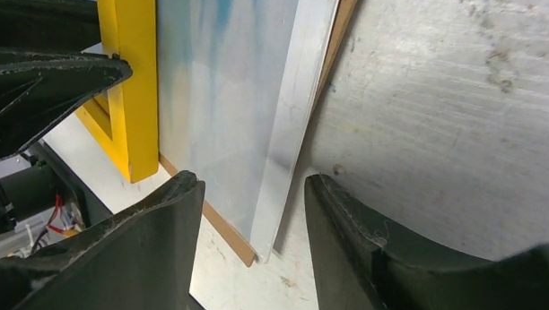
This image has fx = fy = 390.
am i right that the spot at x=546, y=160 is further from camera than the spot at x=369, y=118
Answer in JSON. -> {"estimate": false}
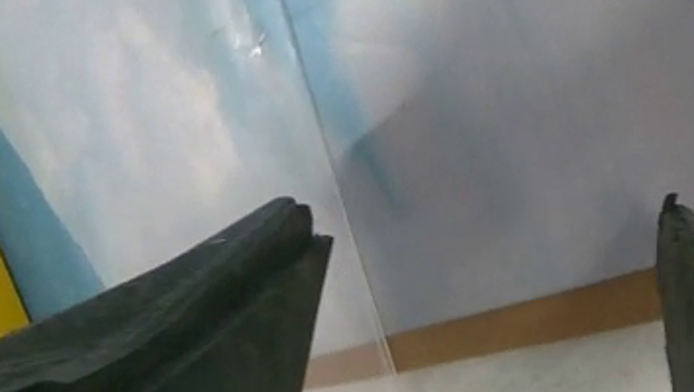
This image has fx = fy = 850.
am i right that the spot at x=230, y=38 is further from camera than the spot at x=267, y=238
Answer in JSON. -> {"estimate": true}
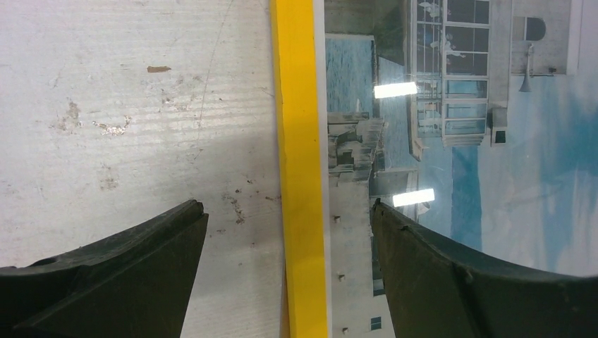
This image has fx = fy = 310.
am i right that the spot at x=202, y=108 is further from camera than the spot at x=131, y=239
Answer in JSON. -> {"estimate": true}
